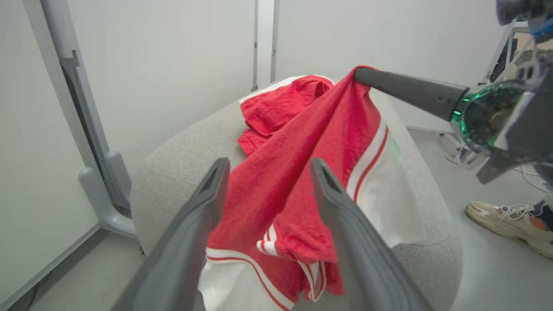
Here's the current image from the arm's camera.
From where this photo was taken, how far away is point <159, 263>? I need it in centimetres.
5.8 centimetres
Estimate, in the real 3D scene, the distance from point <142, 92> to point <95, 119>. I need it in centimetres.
15.8 centimetres
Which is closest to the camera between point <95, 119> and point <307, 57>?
Point <95, 119>
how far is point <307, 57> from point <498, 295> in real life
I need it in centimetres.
132.7 centimetres
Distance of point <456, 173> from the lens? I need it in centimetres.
100.1 centimetres
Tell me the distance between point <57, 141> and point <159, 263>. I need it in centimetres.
57.1 centimetres
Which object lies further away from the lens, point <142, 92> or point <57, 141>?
Point <142, 92>
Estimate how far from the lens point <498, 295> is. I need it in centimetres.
49.1 centimetres
